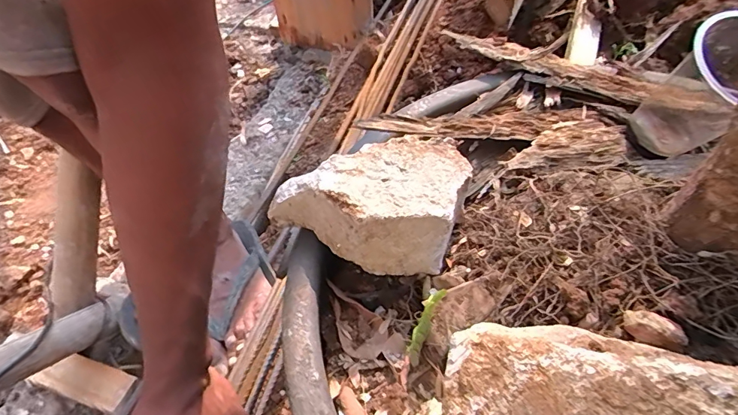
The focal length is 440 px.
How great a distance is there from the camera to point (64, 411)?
0.701m

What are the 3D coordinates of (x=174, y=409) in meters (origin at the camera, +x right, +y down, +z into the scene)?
(-0.156, 0.162, 0.354)

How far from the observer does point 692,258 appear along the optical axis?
241mm

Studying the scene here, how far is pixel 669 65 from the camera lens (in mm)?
520

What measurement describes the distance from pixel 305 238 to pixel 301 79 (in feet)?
3.096

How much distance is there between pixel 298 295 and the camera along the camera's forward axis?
311mm

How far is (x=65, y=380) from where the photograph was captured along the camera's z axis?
0.688 metres

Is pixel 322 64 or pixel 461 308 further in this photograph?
pixel 322 64

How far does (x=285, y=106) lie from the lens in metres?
1.150

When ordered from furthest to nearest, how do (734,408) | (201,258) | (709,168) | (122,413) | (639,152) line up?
1. (122,413)
2. (639,152)
3. (201,258)
4. (709,168)
5. (734,408)

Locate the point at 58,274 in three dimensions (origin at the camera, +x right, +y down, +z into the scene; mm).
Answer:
(-477, 103, 681)

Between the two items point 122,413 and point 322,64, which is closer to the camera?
point 122,413

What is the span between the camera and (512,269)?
28.4 centimetres

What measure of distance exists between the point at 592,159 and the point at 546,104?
0.252 ft

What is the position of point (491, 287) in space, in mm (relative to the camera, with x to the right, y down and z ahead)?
(81, 53, 285)

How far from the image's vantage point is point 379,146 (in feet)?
1.154

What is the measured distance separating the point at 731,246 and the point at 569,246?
81mm

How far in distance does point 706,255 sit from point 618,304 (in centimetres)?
5.4

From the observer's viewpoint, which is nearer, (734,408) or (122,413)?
(734,408)

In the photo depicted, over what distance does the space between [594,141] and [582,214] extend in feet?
0.520

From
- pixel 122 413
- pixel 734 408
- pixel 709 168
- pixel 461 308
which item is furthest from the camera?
pixel 122 413

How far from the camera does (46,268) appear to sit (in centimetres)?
91.3

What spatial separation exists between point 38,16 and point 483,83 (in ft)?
1.231
